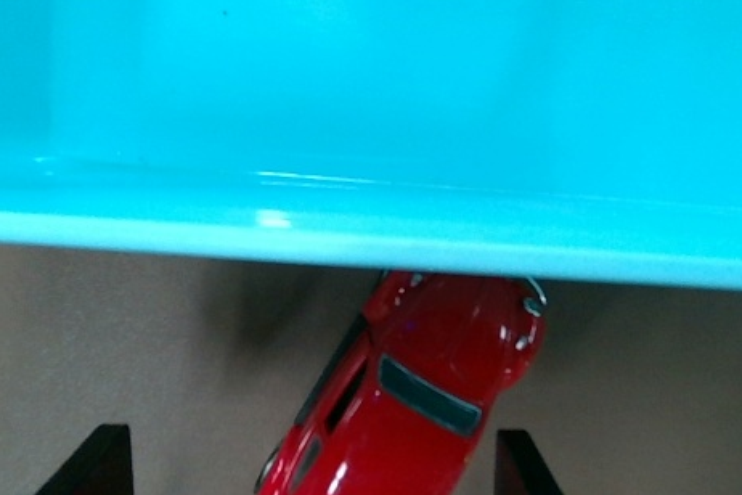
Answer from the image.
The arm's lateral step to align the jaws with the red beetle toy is 1.0 centimeters to the right.
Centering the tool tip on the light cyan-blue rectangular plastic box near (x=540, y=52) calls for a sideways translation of 6.4 centimeters to the right.
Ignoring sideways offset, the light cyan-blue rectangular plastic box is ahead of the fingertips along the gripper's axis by 3.0 centimeters.
